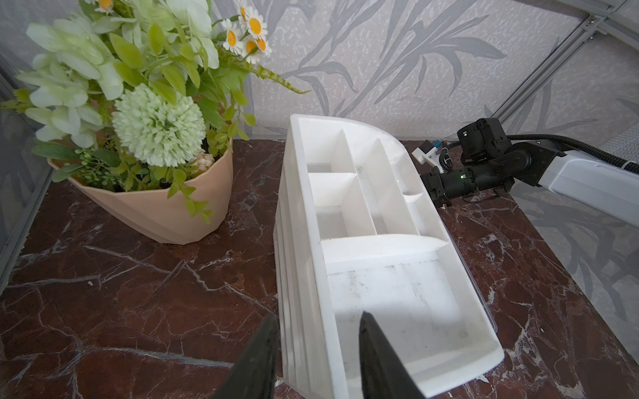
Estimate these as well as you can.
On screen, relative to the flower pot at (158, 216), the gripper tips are lower.
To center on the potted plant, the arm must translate left.
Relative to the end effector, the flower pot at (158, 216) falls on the left.
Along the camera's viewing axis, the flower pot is 11.2in out.
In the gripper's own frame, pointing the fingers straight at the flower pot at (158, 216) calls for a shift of 8.0in left and 2.3in down.
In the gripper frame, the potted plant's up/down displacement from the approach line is 2.9in up.
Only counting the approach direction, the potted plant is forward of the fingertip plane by 4.7in.
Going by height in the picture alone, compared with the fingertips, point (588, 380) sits lower.
